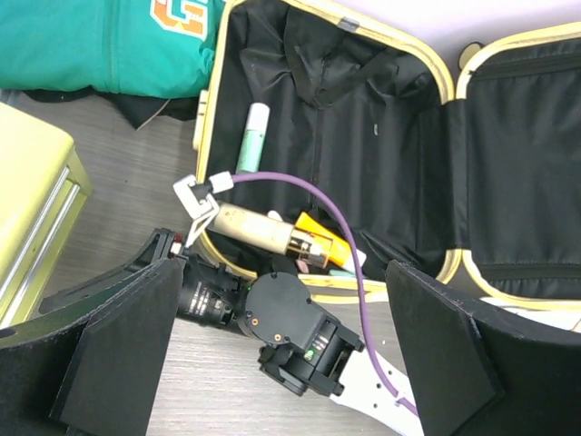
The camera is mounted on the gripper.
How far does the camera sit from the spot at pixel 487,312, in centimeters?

roughly 8.6 centimeters

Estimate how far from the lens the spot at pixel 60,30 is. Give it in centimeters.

roughly 40.5 centimeters

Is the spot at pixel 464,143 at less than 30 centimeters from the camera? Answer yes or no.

no

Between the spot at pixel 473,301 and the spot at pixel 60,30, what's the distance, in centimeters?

roughly 50.3 centimeters

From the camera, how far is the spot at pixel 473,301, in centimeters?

roughly 9.5 centimeters

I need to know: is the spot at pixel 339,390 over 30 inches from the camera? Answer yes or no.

no

